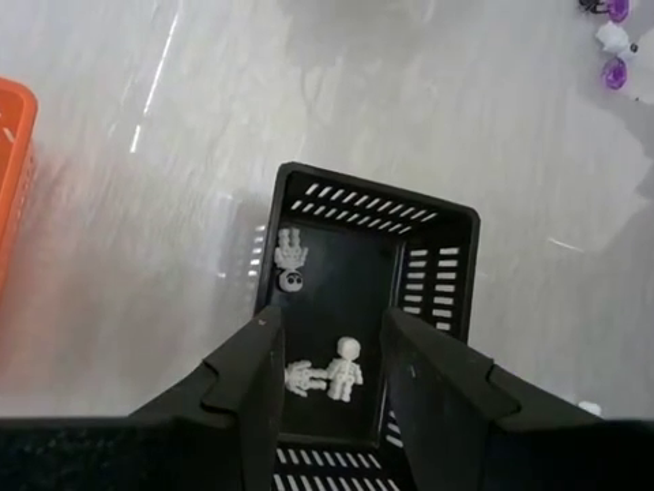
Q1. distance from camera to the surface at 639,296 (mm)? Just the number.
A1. 357

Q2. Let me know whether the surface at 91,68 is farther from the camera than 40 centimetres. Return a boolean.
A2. False

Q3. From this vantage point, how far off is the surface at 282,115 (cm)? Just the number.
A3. 26.4

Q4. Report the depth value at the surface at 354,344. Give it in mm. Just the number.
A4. 253

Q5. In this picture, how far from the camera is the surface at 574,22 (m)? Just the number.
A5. 0.354

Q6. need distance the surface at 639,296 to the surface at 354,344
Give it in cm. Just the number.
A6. 24.9

